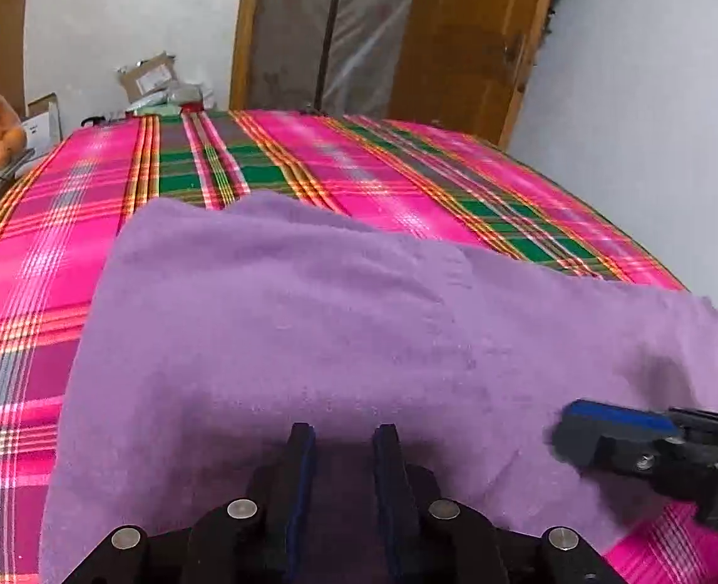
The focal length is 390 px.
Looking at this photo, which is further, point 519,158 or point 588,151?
point 519,158

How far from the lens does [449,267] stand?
0.204m

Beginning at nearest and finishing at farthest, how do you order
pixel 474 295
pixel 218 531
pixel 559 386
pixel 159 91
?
pixel 218 531
pixel 559 386
pixel 474 295
pixel 159 91

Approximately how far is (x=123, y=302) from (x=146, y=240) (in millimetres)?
38

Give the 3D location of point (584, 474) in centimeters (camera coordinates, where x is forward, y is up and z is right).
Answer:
(12.8, -7.3, 9.6)

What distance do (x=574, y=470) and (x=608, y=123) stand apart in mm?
1223

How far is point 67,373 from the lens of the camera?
0.443ft

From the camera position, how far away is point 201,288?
0.525 ft

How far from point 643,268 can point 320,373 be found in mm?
432

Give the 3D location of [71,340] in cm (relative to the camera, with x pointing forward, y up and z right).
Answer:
(15.0, -2.0, -14.1)

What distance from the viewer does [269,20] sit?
1.477 m

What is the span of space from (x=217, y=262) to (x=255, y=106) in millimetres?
1866

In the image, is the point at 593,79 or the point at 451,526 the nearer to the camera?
the point at 451,526

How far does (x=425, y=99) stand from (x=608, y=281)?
1.521 metres

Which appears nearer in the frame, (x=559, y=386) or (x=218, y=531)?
(x=218, y=531)

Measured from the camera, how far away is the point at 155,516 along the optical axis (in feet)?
0.292

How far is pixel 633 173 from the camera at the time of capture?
891 millimetres

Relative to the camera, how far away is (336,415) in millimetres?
125

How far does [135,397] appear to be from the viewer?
118 millimetres

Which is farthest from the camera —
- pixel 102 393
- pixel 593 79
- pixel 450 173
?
pixel 593 79

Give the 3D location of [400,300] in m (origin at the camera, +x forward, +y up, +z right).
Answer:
(0.174, -0.004, 0.019)

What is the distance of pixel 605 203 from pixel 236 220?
1182mm

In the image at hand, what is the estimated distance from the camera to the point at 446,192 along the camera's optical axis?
386 millimetres
